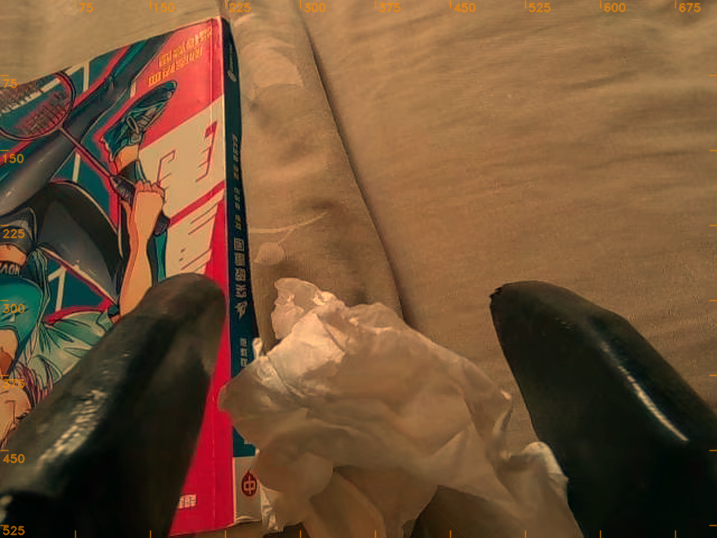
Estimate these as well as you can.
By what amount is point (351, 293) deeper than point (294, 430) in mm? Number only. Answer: 51
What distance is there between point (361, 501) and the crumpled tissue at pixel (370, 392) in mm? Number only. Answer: 54
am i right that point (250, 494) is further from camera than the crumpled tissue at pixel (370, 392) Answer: yep
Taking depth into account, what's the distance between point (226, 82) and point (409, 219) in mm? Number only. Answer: 102
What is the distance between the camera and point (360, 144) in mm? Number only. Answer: 182
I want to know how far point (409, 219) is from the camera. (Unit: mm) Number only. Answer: 166
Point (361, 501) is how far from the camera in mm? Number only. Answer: 119
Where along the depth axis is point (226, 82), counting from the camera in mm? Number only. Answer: 194
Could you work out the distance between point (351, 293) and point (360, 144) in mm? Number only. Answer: 69
